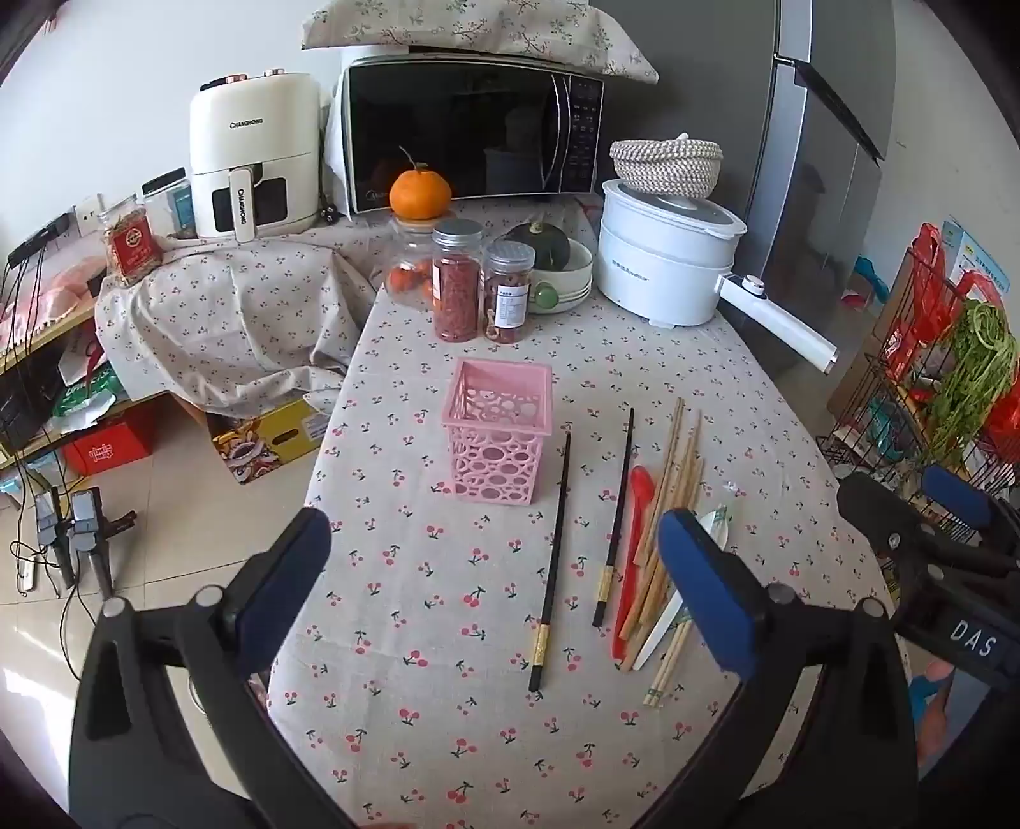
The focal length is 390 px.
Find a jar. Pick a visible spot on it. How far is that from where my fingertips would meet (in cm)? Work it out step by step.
Where the fingertips would meet: at (492, 503), depth ≈ 13.1 cm
Jar: at (508, 263), depth ≈ 42.3 cm
Forward = object depth - fingertip depth = 42.3 - 13.1 = 29.2 cm
Right of the fingertips ≈ 1.8 cm
Down from the fingertips ≈ -18.9 cm
Total distance = sqrt(forward^2 + right^2 + down^2) = sqrt(29.2^2 + 1.8^2 + (-18.9)^2) = 34.8 cm
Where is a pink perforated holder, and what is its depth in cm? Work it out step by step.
Position in the image: (497, 410)
Edge pixels: (489, 502), (503, 361)
Apparent size = sqrt((503 - 489)^2 + (502 - 361)^2) = 142 px
Physical size ≈ 11.8 cm
Distance from the camera = focal length * physical size / apparent size = 390 * 11.8 / 142 = 32.4 cm
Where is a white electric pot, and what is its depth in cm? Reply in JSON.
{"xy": [663, 263], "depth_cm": 47.5}
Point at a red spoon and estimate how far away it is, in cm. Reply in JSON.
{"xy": [642, 488], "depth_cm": 33.7}
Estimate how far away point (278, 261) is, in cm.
52.3
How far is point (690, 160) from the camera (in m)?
0.408
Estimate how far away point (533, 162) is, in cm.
59.1
